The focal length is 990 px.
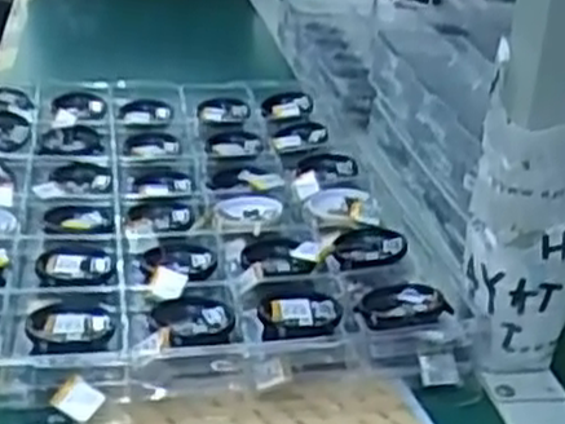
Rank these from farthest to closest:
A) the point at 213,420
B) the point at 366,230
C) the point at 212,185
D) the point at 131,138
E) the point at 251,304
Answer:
1. the point at 131,138
2. the point at 212,185
3. the point at 366,230
4. the point at 251,304
5. the point at 213,420

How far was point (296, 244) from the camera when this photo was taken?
59.5 cm

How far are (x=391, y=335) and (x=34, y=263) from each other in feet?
0.696

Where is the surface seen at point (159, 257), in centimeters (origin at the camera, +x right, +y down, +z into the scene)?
(-7.2, 2.7, 58.4)

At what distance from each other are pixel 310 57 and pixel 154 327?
50.4cm

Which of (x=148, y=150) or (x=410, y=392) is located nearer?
(x=410, y=392)

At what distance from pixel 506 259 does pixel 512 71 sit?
0.301ft

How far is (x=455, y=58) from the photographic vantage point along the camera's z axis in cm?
77.3

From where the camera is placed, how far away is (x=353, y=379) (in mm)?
493

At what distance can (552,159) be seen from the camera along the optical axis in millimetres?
465

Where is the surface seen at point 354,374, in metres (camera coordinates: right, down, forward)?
(0.036, 0.081, 0.493)

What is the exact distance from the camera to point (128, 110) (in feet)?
2.681

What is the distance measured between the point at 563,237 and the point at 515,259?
0.086 feet

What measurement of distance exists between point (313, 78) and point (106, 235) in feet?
1.100

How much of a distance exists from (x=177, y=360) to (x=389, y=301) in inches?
4.97

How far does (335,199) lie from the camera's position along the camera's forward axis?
2.148ft

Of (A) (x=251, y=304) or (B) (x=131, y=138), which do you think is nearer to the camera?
(A) (x=251, y=304)

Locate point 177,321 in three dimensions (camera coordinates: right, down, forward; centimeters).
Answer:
(-5.4, 5.6, 50.9)

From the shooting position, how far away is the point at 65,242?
1.942 feet

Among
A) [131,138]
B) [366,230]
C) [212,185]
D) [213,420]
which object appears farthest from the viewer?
[131,138]

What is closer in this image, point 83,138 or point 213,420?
point 213,420

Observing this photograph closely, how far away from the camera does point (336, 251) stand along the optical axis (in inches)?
22.88

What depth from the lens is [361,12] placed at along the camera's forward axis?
116.1 centimetres
